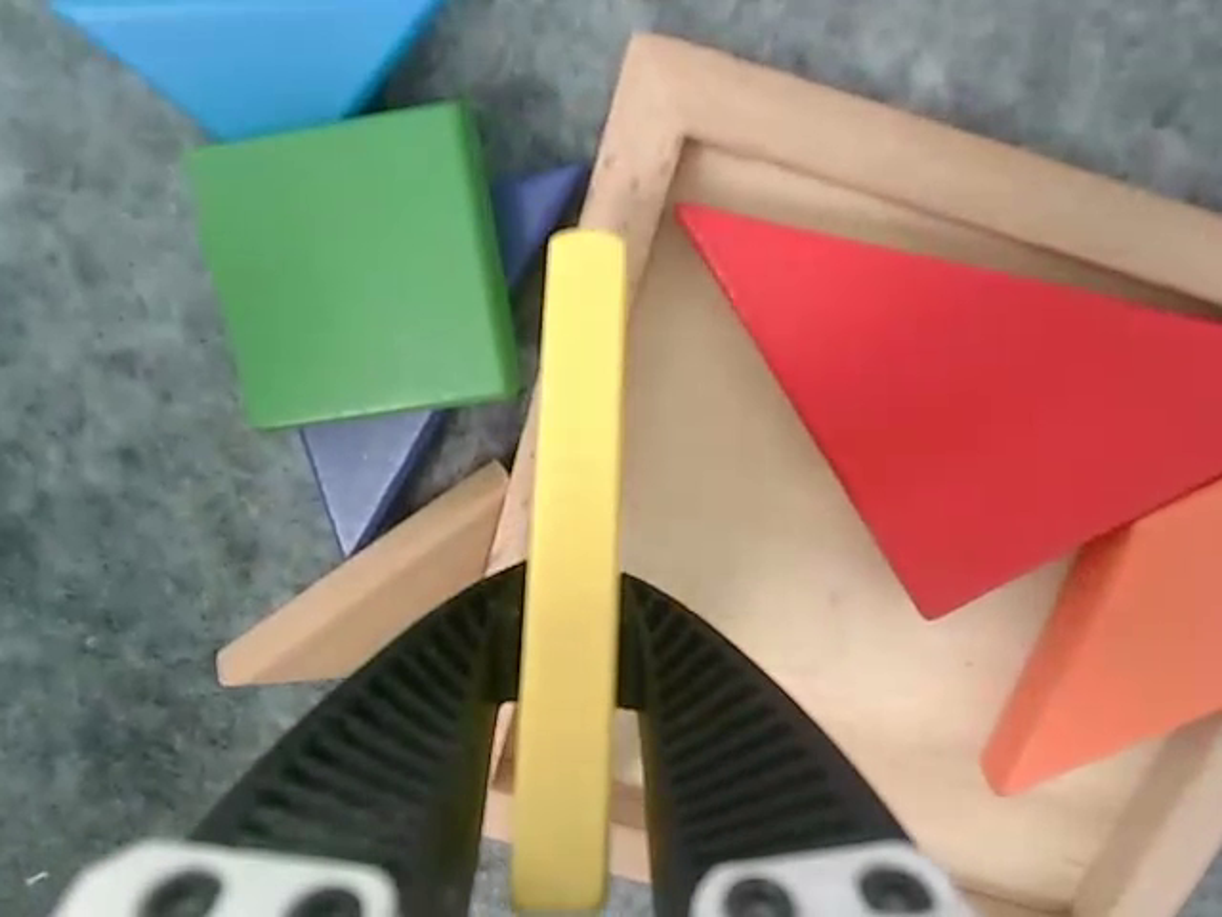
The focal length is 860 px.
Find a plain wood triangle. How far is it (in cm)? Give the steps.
Location: (371, 602)
Endpoints: (252, 684), (497, 509)
Apparent size = √((497 - 252)² + (684 - 509)²) = 301 px
Real size ≈ 4.1 cm
Distance from the camera = focal length × real size / apparent size = 860 × 4.1 / 301 = 11.7 cm
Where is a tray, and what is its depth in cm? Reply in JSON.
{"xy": [915, 163], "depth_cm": 10.7}
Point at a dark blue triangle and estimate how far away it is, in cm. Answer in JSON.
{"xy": [382, 478], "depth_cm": 12.3}
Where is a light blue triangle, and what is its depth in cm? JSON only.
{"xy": [249, 48], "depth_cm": 10.5}
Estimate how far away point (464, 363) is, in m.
0.109
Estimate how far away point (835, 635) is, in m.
0.134
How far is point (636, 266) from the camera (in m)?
0.113
